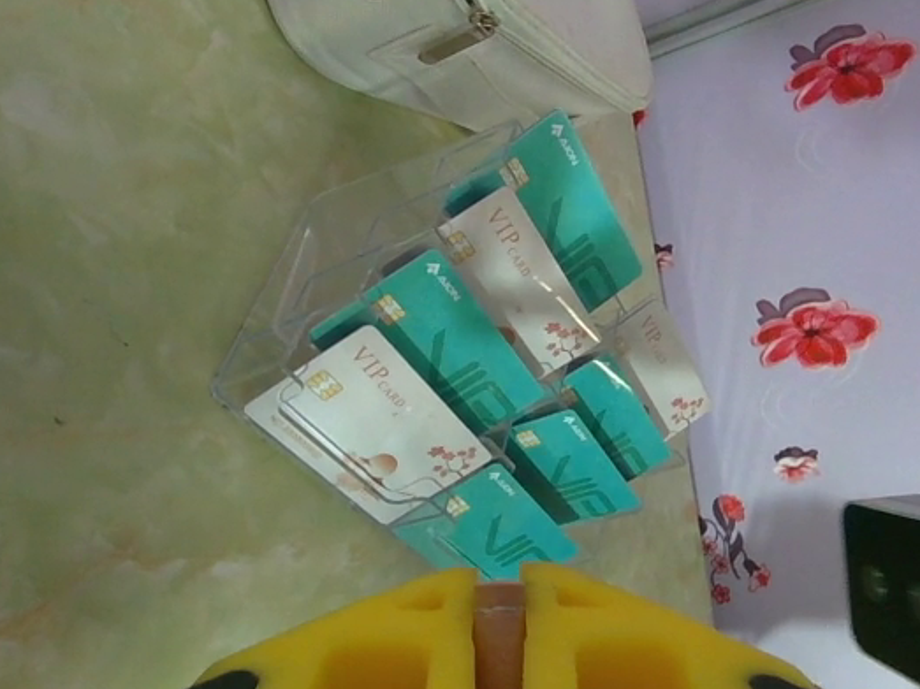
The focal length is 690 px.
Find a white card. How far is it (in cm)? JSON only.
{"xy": [500, 253], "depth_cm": 25.3}
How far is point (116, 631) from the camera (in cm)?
19.0
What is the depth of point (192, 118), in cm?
24.5
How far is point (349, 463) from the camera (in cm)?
26.4
